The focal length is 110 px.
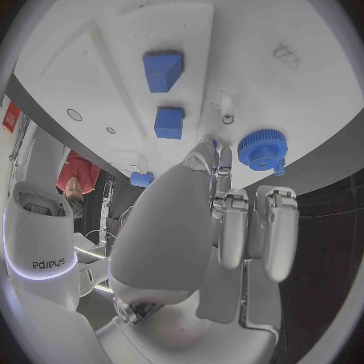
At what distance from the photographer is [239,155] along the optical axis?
0.368 feet

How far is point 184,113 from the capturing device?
8.3cm

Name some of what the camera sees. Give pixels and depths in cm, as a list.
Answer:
- round blue toothed gear (263, 150): 9.0 cm

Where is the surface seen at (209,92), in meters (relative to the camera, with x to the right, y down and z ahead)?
(0.020, -0.052, 0.069)

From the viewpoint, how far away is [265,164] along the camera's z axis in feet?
0.33

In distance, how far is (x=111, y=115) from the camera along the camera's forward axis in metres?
0.09

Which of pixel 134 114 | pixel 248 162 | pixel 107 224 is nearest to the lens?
pixel 134 114

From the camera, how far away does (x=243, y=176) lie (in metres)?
0.19

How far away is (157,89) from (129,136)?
0.10 m

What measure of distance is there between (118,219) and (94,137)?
1417mm

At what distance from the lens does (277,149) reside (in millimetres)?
86

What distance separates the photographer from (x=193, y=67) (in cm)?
4.9

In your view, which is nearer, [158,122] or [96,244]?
[158,122]

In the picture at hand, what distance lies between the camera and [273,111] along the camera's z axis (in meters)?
0.06

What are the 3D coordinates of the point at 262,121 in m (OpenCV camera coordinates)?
(0.072, -0.044, 0.077)

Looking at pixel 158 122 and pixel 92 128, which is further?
pixel 92 128

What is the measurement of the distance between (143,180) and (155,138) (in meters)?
0.17

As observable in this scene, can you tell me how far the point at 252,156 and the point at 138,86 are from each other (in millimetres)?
117
